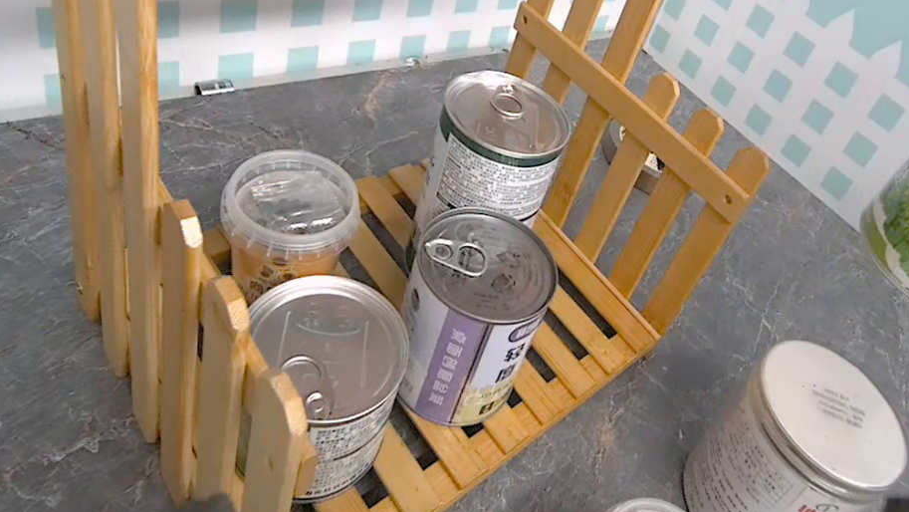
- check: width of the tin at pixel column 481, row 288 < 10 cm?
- yes
